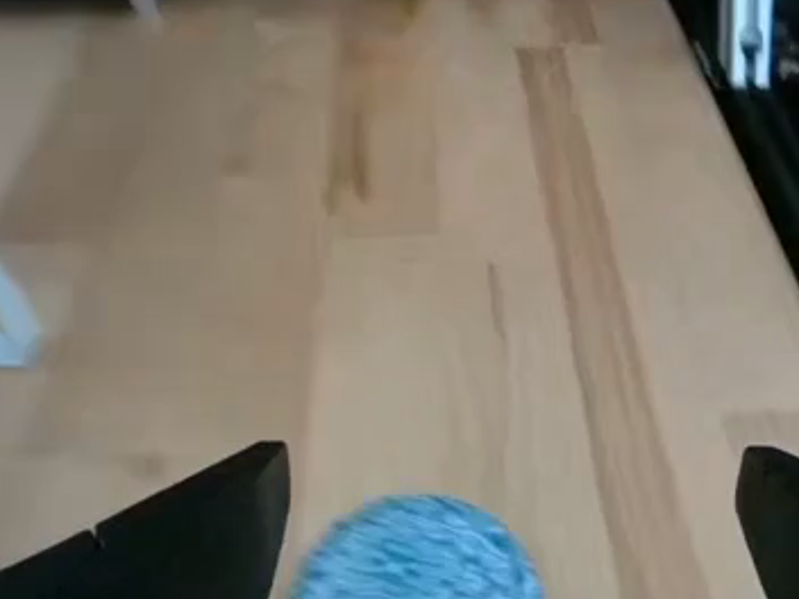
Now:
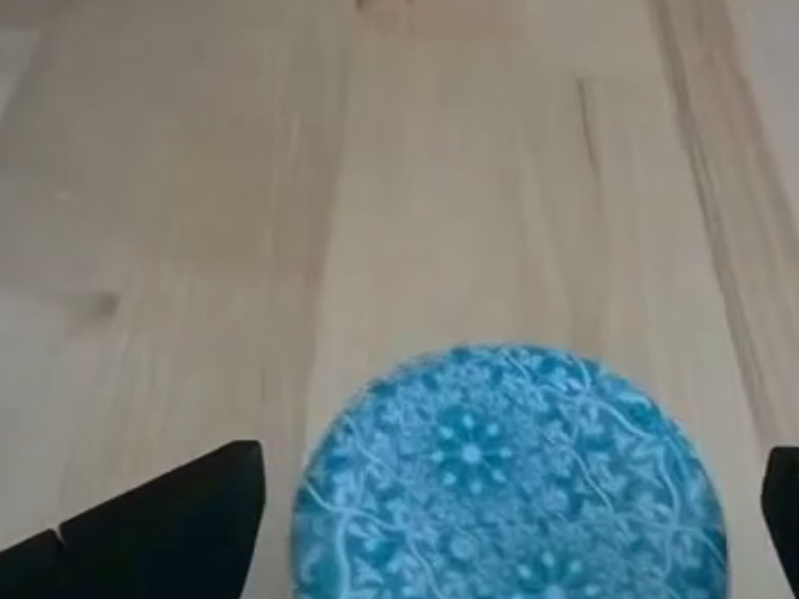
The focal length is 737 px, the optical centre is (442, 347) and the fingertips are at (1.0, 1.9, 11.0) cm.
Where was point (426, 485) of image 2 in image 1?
[368, 588]
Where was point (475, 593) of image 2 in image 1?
out of view
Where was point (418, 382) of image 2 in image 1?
[365, 523]
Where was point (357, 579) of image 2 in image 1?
out of view
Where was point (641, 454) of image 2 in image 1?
[497, 566]
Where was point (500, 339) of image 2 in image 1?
[431, 475]
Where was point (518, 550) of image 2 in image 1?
out of view
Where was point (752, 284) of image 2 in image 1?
[611, 424]
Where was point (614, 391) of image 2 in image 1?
[485, 525]
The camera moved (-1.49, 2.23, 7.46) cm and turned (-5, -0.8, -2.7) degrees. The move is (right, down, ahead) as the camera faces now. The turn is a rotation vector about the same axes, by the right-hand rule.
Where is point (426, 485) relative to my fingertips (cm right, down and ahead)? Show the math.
Same point in image 1: (368, 588)
Lens distortion: small
With the camera's turn undone = (368, 588) rotated by (5, 0.8, 2.7) degrees = (371, 515)
Parallax in x = 371 - 426 = -55 px
Pixels from centre = 371 - 442 = -71 px
Depth = (focal length · move right - pixels from centre · move ahead) / parallax = (737 · (-1.49) - (-71) · 7.46) / (-55) = (-1098.13 - (-529.66)) / (-55) = -568.47 / (-55) = 10.3 cm
Right of the camera = (x - centre x) · depth / focal length = (426 - 442) · 10.3 / 737 = -0.2 cm
Down from the camera = (y - centre y) · depth / focal length = (485 - 347) · 10.3 / 737 = 1.9 cm
From the fingertips = (right, down, depth) - fingertips = (-0.2, 1.9, 10.3) - (1.0, 1.9, 11.0) = (-1.2, 0.0, -0.7) cm
Would closing now pinch that exact spot? yes
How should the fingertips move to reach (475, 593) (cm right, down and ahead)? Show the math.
Same point in image 1: out of view, so can't triangulate
Depth by eye ≈ 9.4 cm
Right of the camera = (x - centre x) · depth / focal length = (475 - 442) · 9.4 / 737 = 0.4 cm
Down from the camera = (y - centre y) · depth / focal length = (593 - 347) · 9.4 / 737 = 3.1 cm
From the fingertips = (right, down, depth) - fingertips = (0.4, 3.1, 9.4) - (1.0, 1.9, 11.0) = (-0.6, 1.2, -1.6) cm
Would closing now pinch that exact spot? yes
